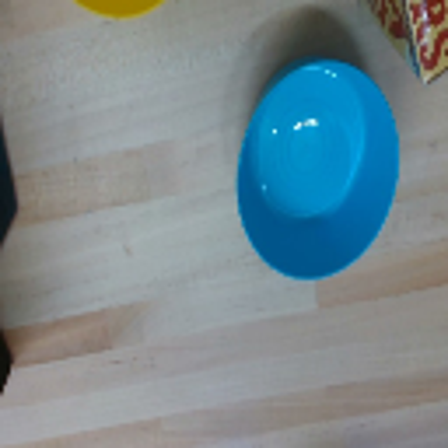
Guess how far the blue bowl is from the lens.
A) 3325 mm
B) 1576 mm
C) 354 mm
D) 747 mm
C
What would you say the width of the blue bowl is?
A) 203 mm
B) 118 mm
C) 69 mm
B
